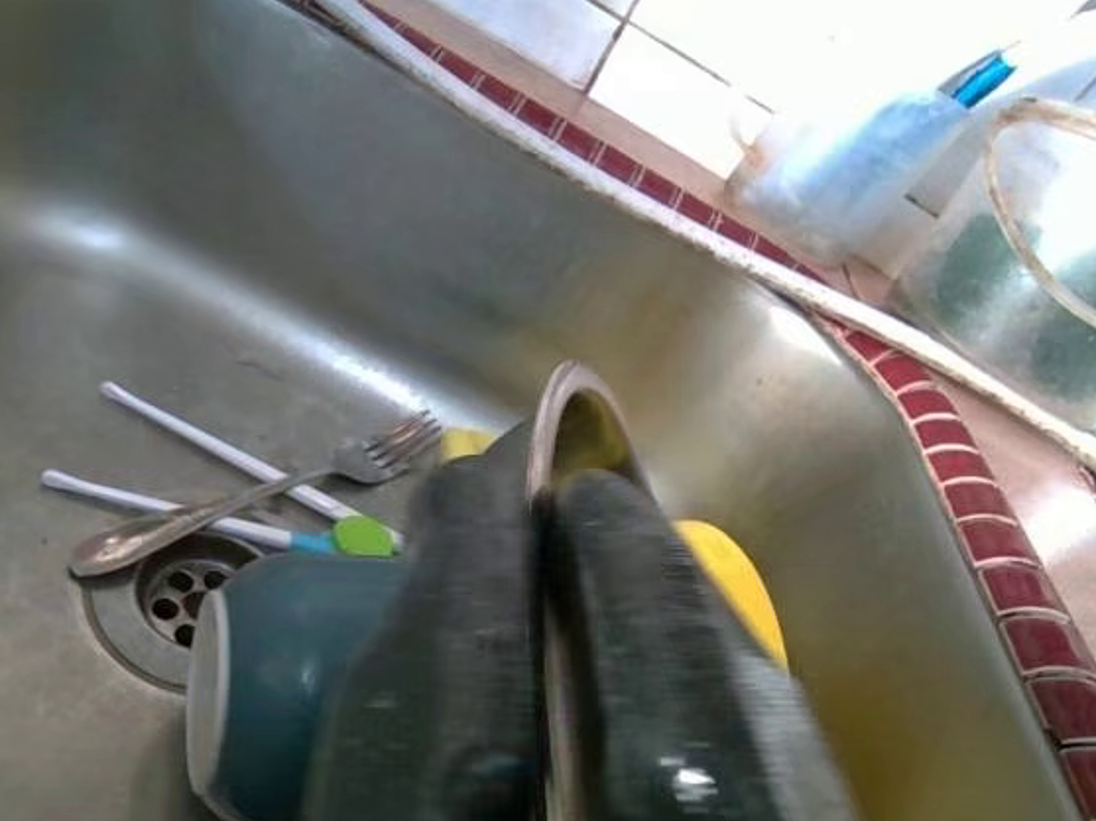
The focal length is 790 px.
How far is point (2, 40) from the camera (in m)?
0.294
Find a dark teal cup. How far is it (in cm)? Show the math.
Position in the image: (266, 684)
Edges: (207, 807), (321, 554)
Apparent size = √((321 - 207)² + (807 - 554)²) = 277 px
Real size ≈ 7.3 cm
Depth = focal length × real size / apparent size = 790 × 7.3 / 277 = 20.8 cm
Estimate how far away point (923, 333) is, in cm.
31.3
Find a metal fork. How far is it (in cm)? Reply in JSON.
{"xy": [248, 503], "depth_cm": 31.5}
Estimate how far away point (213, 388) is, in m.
0.355
